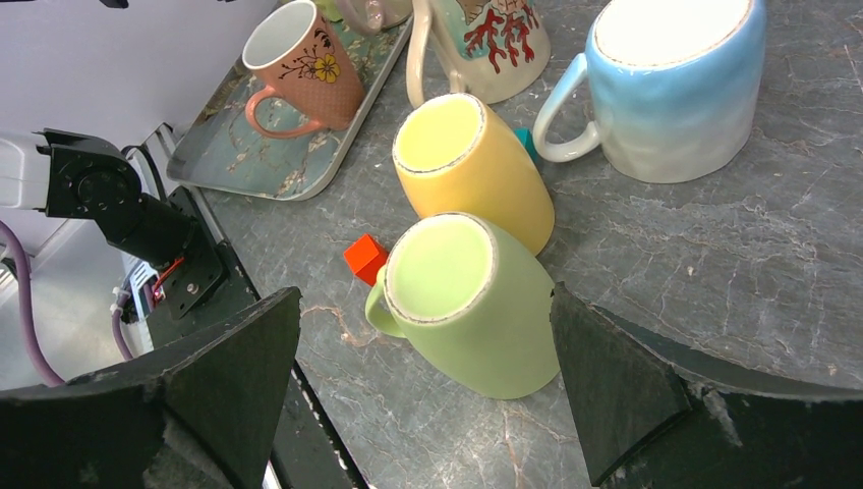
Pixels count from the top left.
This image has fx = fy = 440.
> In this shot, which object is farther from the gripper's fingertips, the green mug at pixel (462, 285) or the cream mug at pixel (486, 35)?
cream mug
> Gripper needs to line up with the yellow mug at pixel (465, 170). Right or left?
right
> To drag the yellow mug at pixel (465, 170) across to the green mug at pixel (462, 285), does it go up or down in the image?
down
